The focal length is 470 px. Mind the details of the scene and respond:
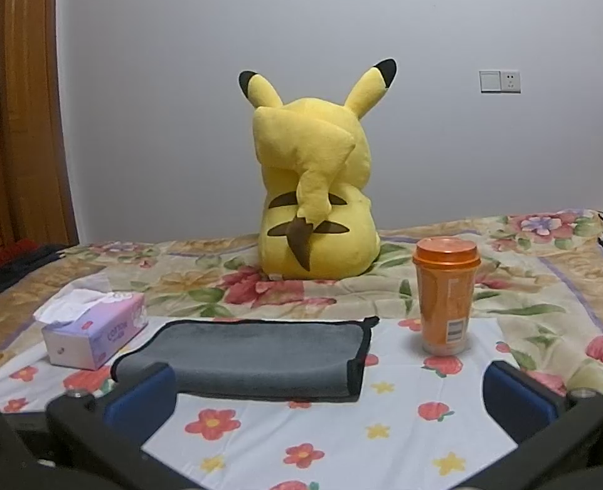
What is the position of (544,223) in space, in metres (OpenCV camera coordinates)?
(0.608, -0.057, 1.056)

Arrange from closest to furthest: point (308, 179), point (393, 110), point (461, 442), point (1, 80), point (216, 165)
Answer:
point (461, 442)
point (308, 179)
point (1, 80)
point (393, 110)
point (216, 165)

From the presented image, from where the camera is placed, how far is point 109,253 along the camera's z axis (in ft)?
3.841

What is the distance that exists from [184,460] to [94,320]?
0.934 feet

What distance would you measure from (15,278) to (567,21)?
213.0cm

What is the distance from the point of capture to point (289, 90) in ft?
6.037

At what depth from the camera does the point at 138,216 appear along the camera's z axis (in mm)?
2096

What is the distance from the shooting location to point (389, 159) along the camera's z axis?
6.069ft

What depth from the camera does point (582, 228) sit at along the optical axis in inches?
38.56

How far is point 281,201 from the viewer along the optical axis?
3.027ft

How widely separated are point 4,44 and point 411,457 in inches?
51.28

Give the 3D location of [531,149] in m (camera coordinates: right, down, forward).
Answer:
(0.945, -0.406, 1.733)

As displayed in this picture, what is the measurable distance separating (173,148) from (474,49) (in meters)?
1.344

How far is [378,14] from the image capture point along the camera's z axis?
5.579ft

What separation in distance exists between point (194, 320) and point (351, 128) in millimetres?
484

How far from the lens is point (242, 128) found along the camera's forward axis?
6.266 ft

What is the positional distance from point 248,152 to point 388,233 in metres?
0.959

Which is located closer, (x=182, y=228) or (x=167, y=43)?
(x=167, y=43)

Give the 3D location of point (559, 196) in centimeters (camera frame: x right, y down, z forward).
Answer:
(109.3, -21.6, 175.8)

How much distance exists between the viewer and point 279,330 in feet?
2.108

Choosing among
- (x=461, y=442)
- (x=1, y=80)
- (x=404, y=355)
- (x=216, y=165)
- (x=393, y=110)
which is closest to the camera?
(x=461, y=442)

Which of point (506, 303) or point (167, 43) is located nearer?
point (506, 303)

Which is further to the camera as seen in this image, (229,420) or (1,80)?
(1,80)
